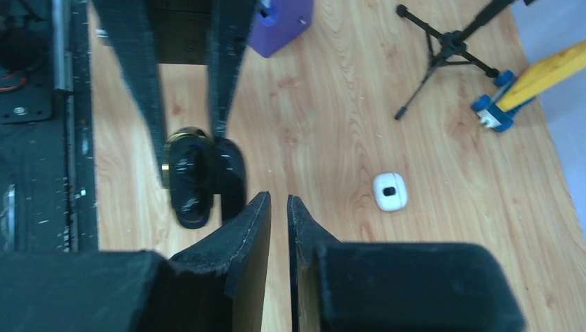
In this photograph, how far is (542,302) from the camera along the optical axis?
1.449ft

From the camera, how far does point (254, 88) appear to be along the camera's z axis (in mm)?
454

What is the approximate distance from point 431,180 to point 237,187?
396 mm

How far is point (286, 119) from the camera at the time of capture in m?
0.451

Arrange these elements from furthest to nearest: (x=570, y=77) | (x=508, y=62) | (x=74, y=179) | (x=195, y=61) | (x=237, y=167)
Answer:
(x=508, y=62) → (x=570, y=77) → (x=74, y=179) → (x=195, y=61) → (x=237, y=167)

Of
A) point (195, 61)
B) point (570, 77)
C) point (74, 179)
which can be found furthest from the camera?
point (570, 77)

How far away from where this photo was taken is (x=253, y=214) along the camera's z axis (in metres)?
0.114

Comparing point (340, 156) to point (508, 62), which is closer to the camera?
point (340, 156)

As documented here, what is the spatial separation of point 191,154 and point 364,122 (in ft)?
1.197

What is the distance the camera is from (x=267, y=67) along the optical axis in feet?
1.519

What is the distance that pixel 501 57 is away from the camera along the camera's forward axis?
0.514 meters

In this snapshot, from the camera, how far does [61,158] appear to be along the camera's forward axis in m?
0.405

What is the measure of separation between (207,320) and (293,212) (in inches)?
2.48

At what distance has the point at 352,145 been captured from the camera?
0.454 m

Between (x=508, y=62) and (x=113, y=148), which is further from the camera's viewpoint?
(x=508, y=62)

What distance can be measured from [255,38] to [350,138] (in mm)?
204

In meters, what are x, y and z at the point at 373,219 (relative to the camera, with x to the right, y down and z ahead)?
(0.117, 0.077, 0.437)

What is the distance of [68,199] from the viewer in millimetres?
401

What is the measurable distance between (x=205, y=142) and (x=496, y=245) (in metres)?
0.481

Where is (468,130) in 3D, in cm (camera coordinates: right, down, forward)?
(28.2, -5.7, 48.1)

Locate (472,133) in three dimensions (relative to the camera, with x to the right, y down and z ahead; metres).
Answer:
(0.288, -0.052, 0.480)

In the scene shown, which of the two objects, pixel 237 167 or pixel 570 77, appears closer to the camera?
pixel 237 167

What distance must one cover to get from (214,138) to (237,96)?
0.311 meters
